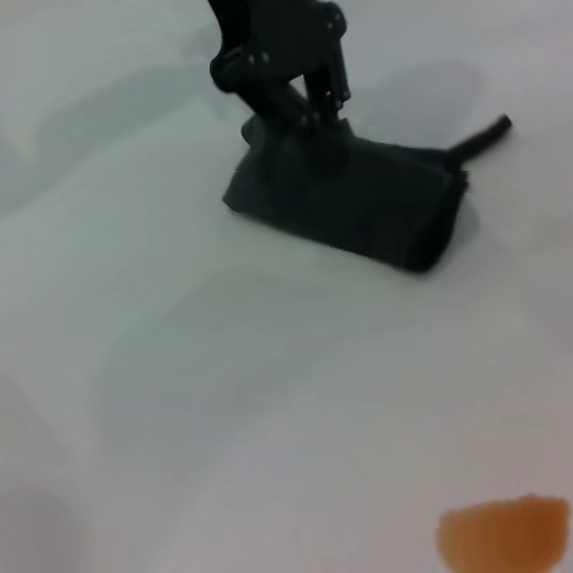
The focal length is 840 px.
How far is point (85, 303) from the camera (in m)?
0.417
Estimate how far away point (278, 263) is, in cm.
42.3
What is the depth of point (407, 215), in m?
0.416
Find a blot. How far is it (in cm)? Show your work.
Pixel: (503, 537)
Edge pixels: (436, 534), (566, 534)
Apparent span = 566 - 436 = 130 px
Real span ~ 4.5 cm
Depth = focal length * real span / apparent span = 840 * 4.5 / 130 = 29.1 cm
